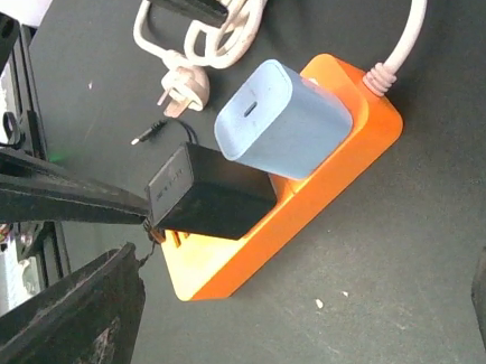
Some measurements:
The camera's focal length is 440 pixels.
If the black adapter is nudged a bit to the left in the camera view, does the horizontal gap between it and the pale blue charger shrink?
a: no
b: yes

a: no

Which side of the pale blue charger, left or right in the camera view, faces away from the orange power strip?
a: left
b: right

b: right

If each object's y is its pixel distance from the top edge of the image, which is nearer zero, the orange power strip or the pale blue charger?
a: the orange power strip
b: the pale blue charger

b: the pale blue charger

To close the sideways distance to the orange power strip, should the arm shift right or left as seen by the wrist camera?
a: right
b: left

b: left

